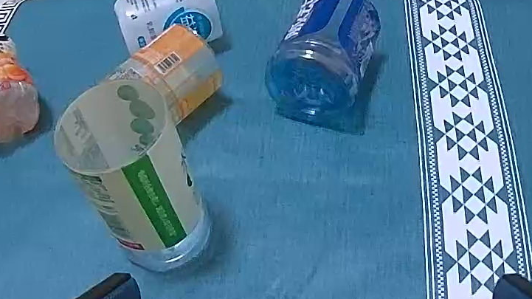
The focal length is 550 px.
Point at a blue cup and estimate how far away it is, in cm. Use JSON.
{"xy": [325, 53], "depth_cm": 34.9}
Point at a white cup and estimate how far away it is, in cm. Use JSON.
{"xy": [167, 9], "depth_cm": 39.4}
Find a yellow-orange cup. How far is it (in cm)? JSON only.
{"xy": [175, 74], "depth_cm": 35.5}
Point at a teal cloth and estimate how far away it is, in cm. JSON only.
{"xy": [304, 255], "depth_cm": 33.0}
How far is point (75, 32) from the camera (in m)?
0.464
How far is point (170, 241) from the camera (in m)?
0.303
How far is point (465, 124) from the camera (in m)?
0.388
